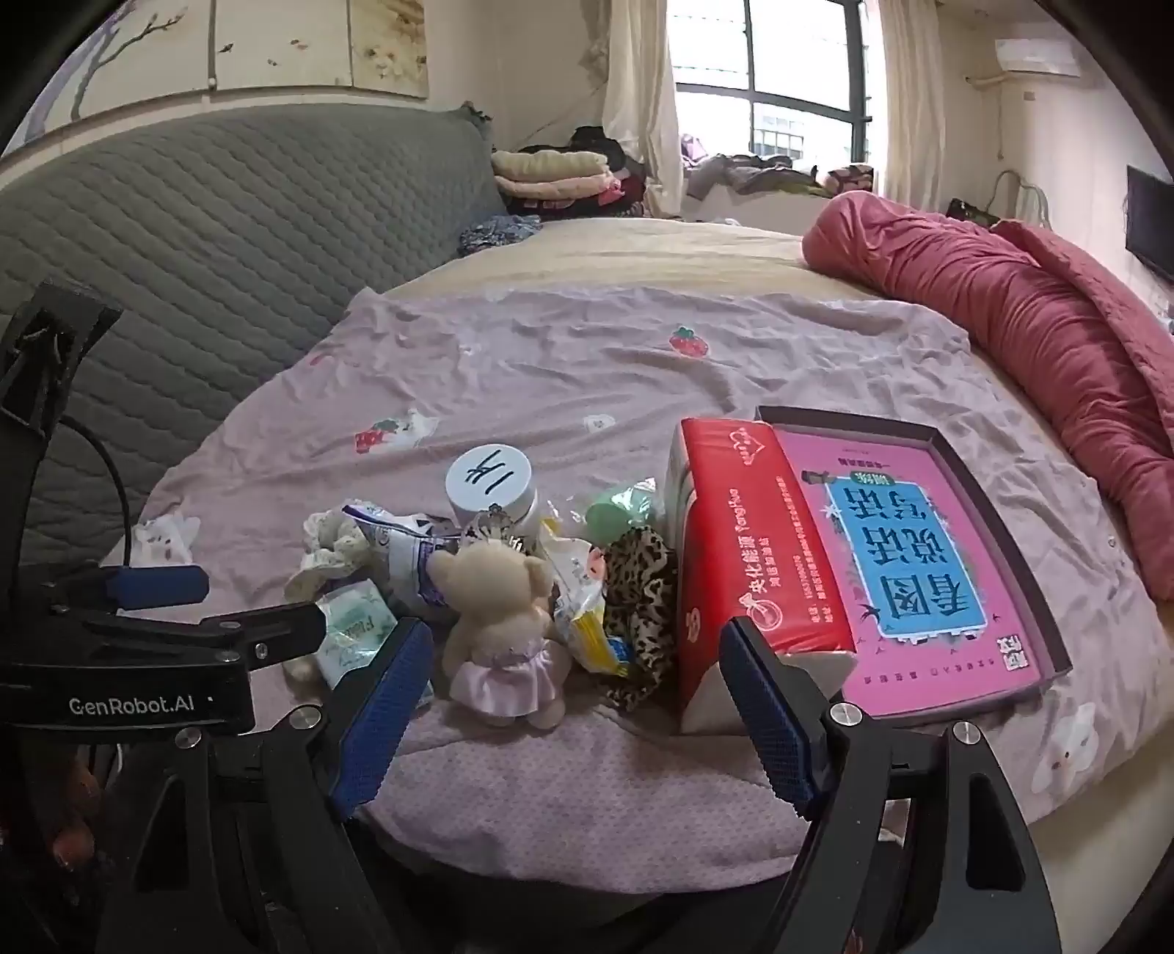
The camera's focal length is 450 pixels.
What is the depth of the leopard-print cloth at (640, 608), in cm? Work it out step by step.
True size ~ 9.6 cm
Edge pixels: (640, 527), (640, 704)
Size in the image = 704 - 527 = 177 px
Distance = focal length * true size / size in the image = 450 * 9.6 / 177 = 24.4 cm
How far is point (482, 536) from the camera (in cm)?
22.4
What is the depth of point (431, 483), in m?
0.383
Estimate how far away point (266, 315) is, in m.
0.610
